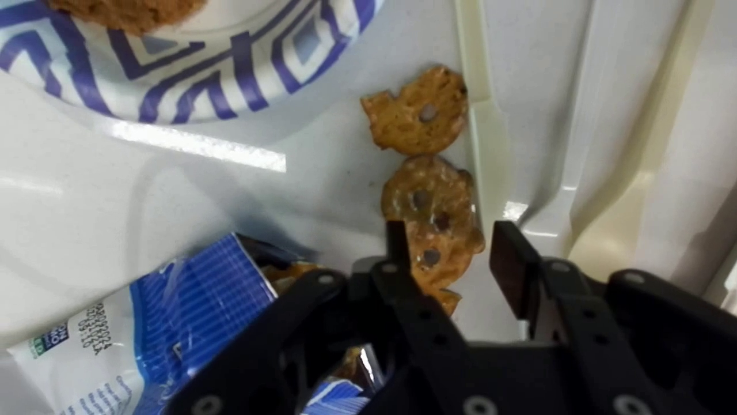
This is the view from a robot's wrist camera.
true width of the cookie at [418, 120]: 1.6 in
